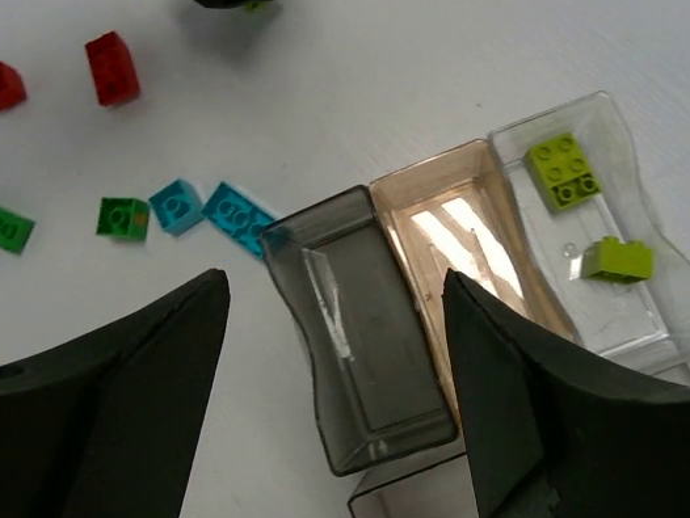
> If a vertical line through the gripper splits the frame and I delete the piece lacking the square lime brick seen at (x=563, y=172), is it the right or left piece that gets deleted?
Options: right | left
left
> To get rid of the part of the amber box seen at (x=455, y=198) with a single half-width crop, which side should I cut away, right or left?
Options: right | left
right
